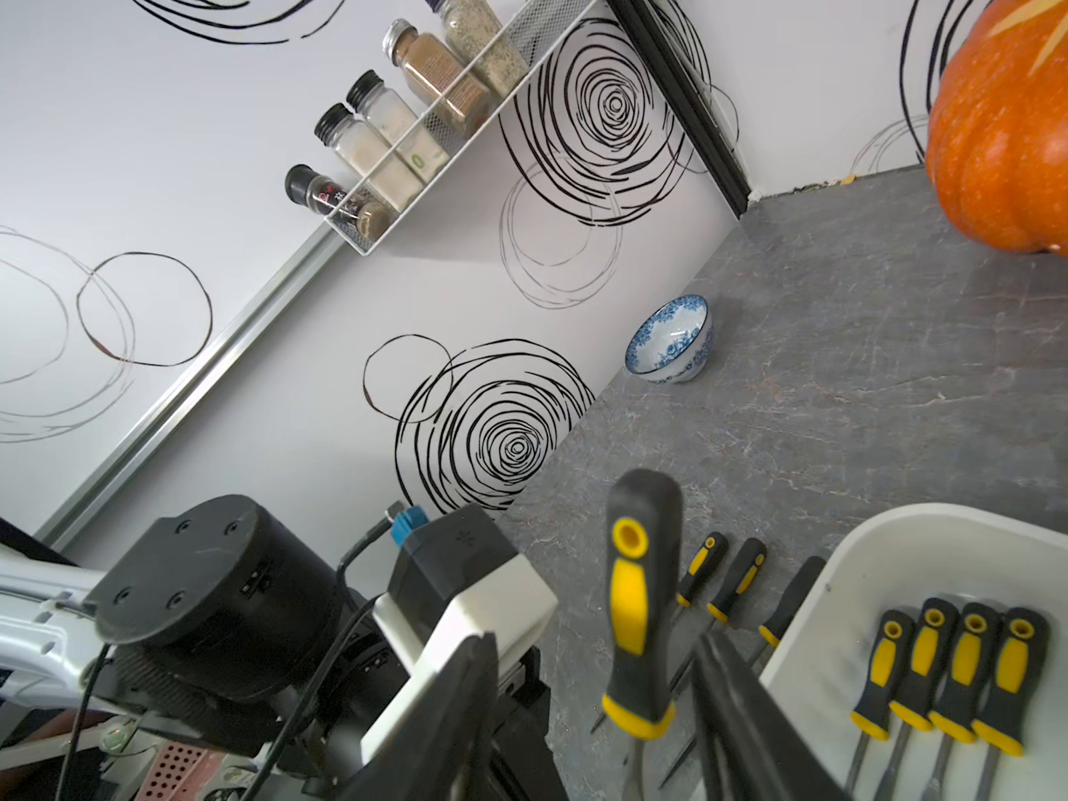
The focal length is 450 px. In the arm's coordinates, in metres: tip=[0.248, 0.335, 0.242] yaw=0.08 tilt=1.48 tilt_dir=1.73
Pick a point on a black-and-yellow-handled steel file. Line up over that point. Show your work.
Black-and-yellow-handled steel file: pixel (643, 504)
Going straight down, the gripper lands at: (637, 681)
Gap right in the image ≈ 0.025 m
Gap up in the image ≈ 0.014 m
Image right, in the arm's axes = (cos(yaw), sin(yaw)) = (cos(0.08), sin(0.08)) = (0.997, 0.080)
Image up, in the arm's axes = (-sin(yaw), cos(yaw)) = (-0.080, 0.997)
Move = gap right · image right + gap up · image up = 0.025 · (0.997, 0.080) + 0.014 · (-0.080, 0.997) = (0.024, 0.016) m
Target = tip + move = (0.248, 0.335) + (0.024, 0.016) = (0.272, 0.351) m
Length of the move = √(0.024² + 0.016²) = 0.029 m
Lined up before moving (within 0.02 m)? 0.029 ≥ 0.02, so no
